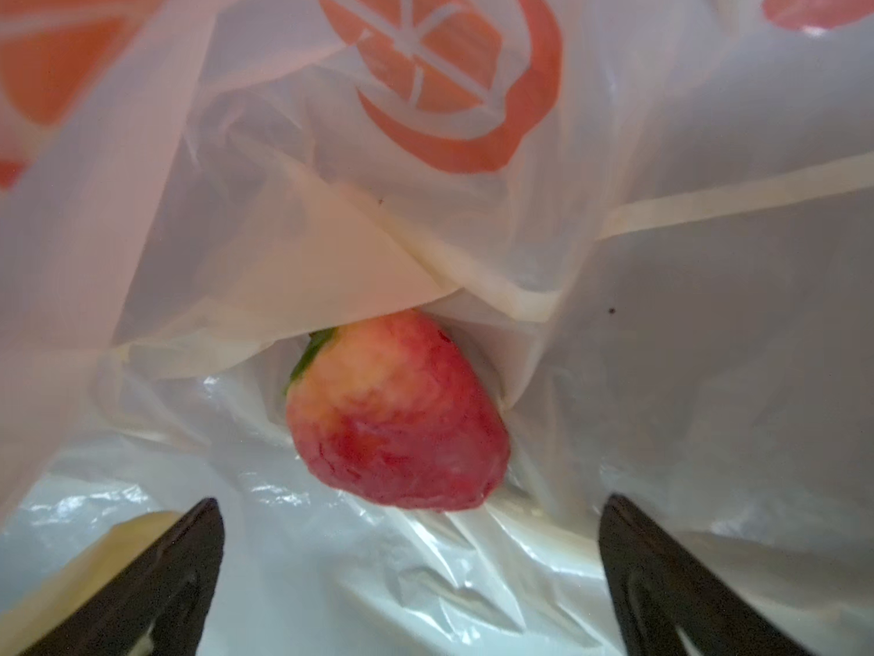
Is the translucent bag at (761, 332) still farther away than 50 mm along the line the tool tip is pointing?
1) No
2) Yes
1) No
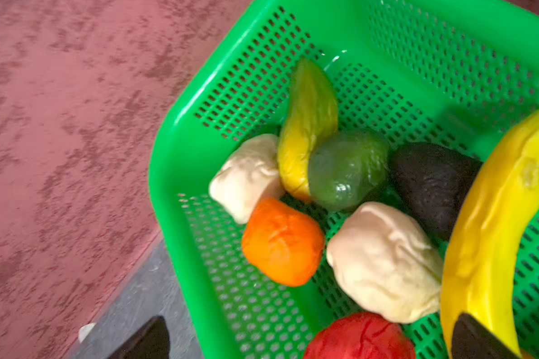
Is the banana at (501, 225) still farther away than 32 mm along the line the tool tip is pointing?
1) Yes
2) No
1) Yes
